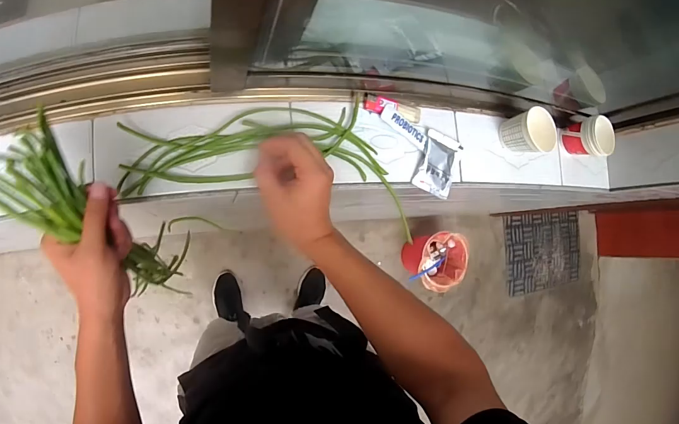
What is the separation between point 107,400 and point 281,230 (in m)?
0.265

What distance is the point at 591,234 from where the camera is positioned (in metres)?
2.147

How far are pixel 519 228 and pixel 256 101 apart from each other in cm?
182.1

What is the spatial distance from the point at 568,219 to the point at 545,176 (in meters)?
1.723

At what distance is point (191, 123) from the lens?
17.67 inches

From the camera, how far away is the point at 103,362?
298 millimetres

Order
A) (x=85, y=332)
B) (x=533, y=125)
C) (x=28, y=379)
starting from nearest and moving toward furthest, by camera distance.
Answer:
(x=85, y=332) < (x=533, y=125) < (x=28, y=379)

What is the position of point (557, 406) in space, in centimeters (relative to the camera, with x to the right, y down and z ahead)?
(152.6, 120.7, 206.4)

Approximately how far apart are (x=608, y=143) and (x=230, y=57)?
25.11 inches

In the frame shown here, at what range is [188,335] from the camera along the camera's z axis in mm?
1351

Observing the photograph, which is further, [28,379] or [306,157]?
[28,379]

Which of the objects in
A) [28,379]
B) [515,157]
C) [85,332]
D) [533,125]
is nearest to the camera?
[85,332]

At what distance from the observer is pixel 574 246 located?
2070 mm

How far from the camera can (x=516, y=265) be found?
1.917 metres

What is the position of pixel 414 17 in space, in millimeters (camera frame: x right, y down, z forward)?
(131, -317, 570)

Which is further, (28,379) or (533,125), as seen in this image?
(28,379)

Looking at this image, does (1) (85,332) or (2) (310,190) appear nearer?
(1) (85,332)

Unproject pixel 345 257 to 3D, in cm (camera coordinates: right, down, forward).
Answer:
(0.7, 5.1, 43.2)

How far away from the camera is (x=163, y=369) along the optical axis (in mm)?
1293

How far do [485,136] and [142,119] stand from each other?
502 mm

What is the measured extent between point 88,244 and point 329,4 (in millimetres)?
471

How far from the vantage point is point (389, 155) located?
0.529 meters

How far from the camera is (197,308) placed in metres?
1.420
